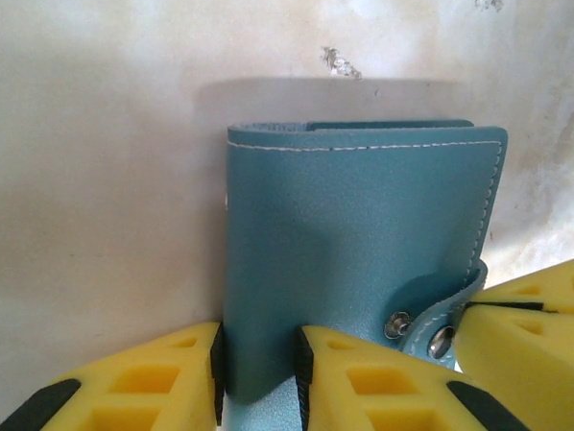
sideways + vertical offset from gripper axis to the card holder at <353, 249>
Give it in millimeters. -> Right by 20 mm, up by 25 mm
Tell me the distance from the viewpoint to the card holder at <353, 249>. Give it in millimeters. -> Around 86 mm
